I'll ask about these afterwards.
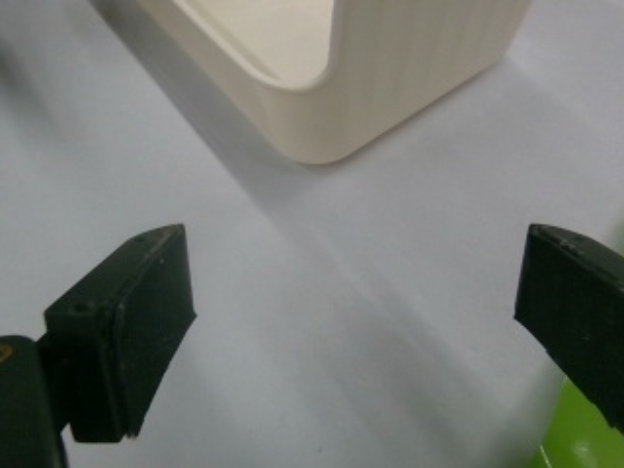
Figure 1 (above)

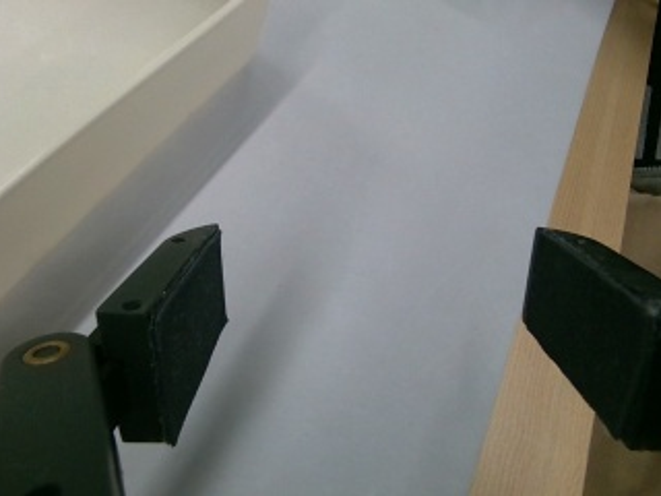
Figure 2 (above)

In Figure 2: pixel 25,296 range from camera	0.137 m
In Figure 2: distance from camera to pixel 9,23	0.177 m
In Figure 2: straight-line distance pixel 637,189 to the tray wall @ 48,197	0.335 m
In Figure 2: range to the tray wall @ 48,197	0.121 m
